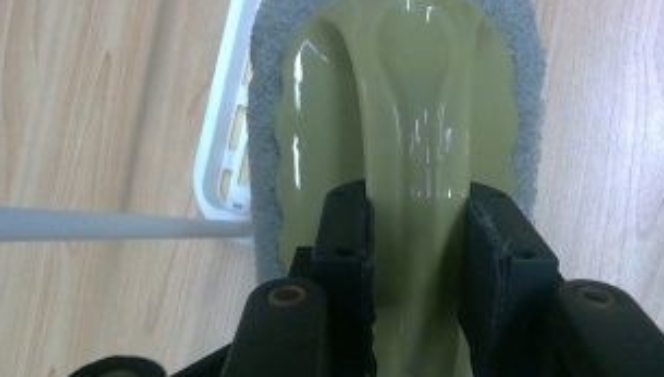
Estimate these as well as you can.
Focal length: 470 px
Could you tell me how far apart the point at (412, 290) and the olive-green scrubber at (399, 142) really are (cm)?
3 cm
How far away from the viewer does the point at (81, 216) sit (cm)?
12 cm
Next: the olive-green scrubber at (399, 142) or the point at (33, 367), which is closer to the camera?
the olive-green scrubber at (399, 142)
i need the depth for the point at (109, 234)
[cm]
13 cm
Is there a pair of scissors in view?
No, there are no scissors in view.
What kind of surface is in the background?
It is a light surface with a wood-grain look.
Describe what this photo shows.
A dark two-fingered gripper is around the glossy olive-green handle of a scrubbing brush or sponge with a rough grey pad. Behind it, part of a white plastic item with slots and a pale grey rod can be seen. Everything is seen against a light wood-grain surface.
